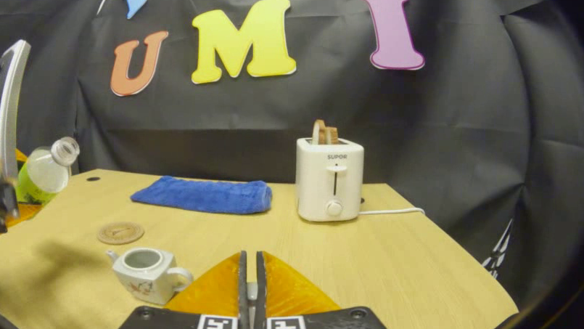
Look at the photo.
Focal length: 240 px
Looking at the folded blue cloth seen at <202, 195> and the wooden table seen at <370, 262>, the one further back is the folded blue cloth.
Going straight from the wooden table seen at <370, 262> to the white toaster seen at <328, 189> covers 17.4 centimetres.
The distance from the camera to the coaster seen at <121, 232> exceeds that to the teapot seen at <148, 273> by 14.8 centimetres.
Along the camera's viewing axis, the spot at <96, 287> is 16.6 centimetres out.
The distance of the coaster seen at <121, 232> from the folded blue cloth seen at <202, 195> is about 23.6 centimetres.
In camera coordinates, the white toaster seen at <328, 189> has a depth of 42.2 centimetres.
